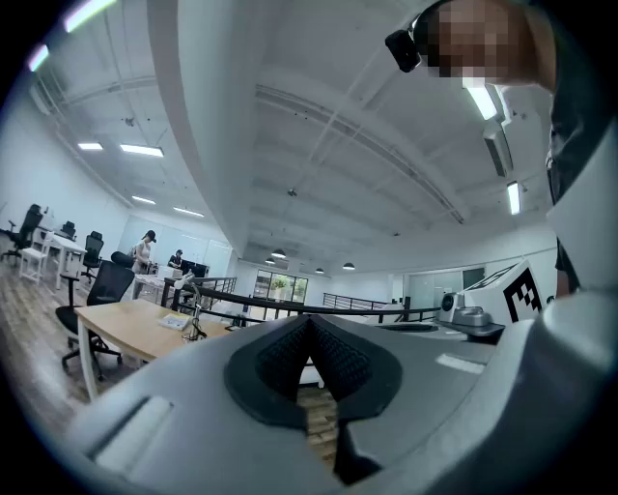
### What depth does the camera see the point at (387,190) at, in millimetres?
3171 millimetres

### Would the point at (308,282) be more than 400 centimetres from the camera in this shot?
yes

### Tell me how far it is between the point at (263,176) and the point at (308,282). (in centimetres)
546.9 centimetres

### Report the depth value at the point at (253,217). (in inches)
226.6 inches

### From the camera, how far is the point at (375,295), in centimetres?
588.7 centimetres

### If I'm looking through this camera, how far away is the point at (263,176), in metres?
3.430 metres

